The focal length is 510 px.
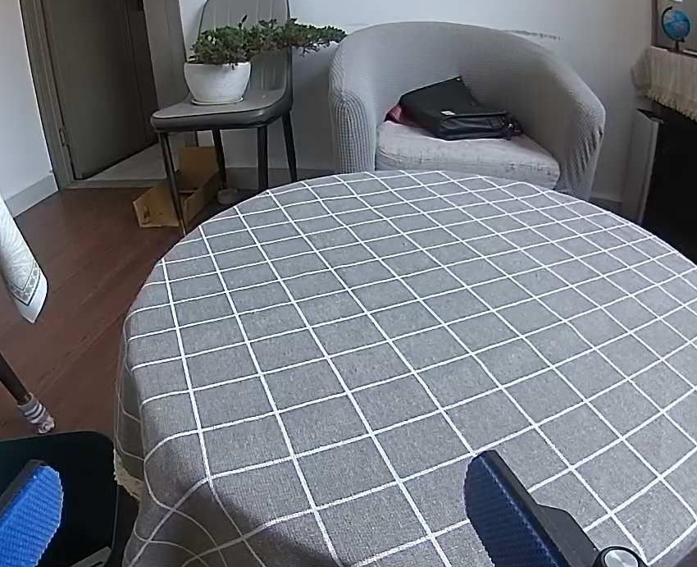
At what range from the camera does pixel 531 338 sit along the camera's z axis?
1.007ft

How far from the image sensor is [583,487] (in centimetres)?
20.6

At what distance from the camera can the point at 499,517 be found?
3.68 inches

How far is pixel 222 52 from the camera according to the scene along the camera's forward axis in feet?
4.435

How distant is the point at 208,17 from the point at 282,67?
0.373 meters

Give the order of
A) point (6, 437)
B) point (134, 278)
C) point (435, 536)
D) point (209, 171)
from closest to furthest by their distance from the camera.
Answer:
point (435, 536)
point (6, 437)
point (134, 278)
point (209, 171)

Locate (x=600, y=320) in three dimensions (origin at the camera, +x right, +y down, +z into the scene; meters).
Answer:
(0.179, 0.023, 0.323)

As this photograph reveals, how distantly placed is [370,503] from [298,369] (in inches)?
3.87

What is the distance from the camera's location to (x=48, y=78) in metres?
2.021

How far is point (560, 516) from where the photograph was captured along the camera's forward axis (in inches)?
3.28

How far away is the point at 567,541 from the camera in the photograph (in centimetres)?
7.6

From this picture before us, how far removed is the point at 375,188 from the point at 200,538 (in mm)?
392

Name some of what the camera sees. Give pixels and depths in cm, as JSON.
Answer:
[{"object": "grey armchair", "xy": [481, 52], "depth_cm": 148.9}, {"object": "grey checked cloth", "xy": [435, 336], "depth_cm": 31.0}, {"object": "potted plant", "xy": [222, 73], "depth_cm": 146.9}]

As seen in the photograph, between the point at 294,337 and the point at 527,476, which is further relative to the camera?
the point at 294,337

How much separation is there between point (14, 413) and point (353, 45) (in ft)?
4.288

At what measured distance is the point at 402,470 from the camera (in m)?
0.220

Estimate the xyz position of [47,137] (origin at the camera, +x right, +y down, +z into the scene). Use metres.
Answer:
(-1.482, -0.772, 2.145)

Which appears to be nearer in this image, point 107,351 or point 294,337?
point 294,337
